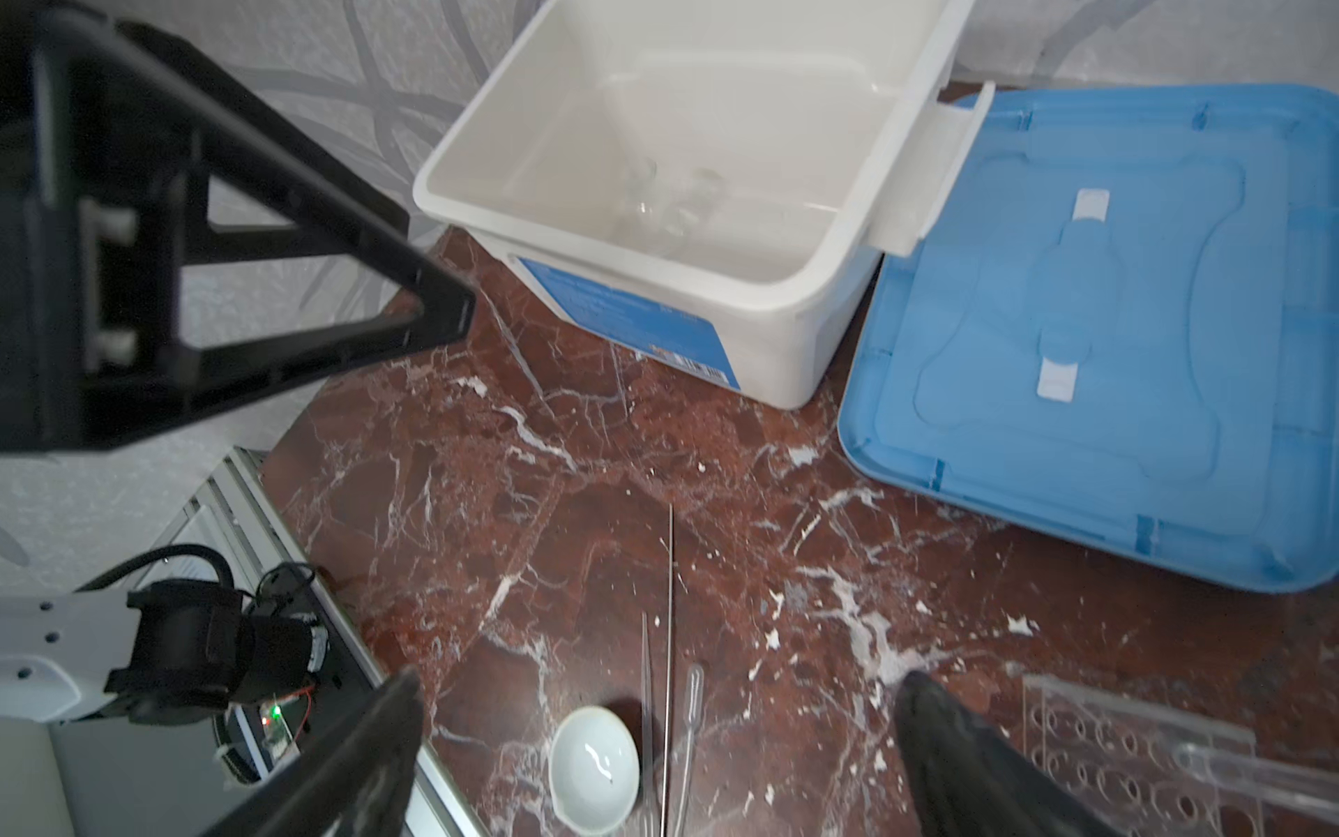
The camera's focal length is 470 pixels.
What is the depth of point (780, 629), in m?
0.32
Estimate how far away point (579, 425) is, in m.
0.44
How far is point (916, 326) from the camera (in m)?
0.36
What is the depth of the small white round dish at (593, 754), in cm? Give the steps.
Physical size ≈ 6.3 cm
Edges: (548, 771), (639, 771)
Size in pixels = 639 - 548 = 91 px
Depth = focal length · physical size / size in pixels = 470 · 6.3 / 91 = 32.5 cm
